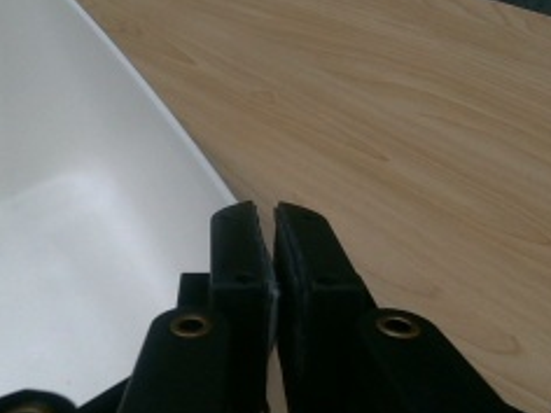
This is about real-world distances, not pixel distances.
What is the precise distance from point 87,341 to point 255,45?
270mm

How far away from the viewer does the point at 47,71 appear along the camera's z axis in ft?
0.882

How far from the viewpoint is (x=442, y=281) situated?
266mm

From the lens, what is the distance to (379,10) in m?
0.428

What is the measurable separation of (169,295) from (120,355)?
0.125 feet

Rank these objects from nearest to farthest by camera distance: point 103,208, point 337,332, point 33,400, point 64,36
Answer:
1. point 33,400
2. point 337,332
3. point 64,36
4. point 103,208

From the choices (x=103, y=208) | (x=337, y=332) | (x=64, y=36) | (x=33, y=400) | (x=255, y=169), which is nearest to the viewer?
(x=33, y=400)

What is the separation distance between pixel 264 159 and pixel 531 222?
0.502 feet

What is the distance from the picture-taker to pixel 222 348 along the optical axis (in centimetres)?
6.5

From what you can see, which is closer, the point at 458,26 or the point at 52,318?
the point at 52,318

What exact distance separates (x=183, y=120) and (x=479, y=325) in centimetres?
22.8

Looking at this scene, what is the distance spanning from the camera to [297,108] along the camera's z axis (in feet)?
1.175

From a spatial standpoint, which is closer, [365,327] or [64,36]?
[365,327]

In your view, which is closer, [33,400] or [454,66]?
[33,400]

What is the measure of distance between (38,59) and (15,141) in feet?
0.171

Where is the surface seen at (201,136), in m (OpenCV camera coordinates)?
(-0.051, -0.048, 0.346)

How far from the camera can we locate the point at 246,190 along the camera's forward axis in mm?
313

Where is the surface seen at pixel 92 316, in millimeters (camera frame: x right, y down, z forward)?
(-95, 57, 253)

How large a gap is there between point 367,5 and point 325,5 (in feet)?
0.112

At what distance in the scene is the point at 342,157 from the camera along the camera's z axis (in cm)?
32.6

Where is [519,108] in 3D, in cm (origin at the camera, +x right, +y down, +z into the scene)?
(15.2, -6.2, 34.3)

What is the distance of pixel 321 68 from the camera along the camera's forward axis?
0.385 metres

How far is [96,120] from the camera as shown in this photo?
0.282m
